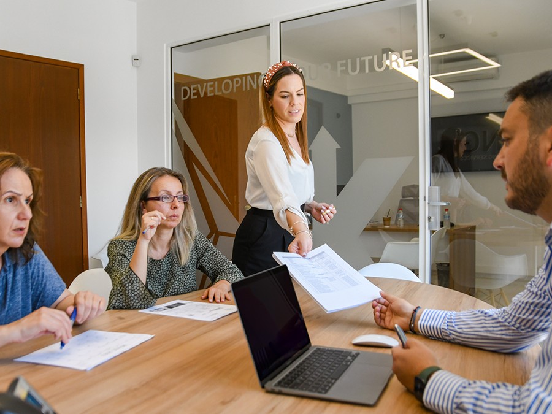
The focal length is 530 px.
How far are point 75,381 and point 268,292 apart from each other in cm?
48

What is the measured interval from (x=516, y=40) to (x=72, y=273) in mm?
4127

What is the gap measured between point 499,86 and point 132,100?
3.52m

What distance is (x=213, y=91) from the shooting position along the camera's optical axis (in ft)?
16.1

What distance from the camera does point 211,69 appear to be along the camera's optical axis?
4.95m

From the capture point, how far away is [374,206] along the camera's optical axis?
3.97 m

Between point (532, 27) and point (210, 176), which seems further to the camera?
point (210, 176)

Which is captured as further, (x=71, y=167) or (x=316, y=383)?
(x=71, y=167)

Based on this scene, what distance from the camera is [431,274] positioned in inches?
149

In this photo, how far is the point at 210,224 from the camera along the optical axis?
4.96m

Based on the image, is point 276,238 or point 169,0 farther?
point 169,0

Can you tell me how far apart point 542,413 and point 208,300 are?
1.42 m

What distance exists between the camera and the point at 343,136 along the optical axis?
412cm

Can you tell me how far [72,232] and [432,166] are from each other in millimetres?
3258

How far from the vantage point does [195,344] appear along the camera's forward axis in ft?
4.80

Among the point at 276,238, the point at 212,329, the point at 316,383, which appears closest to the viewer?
the point at 316,383

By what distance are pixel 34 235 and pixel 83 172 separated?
3381mm

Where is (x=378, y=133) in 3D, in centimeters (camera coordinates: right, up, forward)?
(76, 54, 394)

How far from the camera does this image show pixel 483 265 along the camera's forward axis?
3620 mm

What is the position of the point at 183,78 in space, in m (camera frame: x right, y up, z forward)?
(-0.91, 1.26, 5.16)

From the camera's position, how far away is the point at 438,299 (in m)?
2.03

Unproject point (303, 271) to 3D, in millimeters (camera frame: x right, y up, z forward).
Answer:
(98, -228, 1873)

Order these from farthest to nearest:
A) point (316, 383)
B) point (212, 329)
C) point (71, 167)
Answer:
point (71, 167), point (212, 329), point (316, 383)
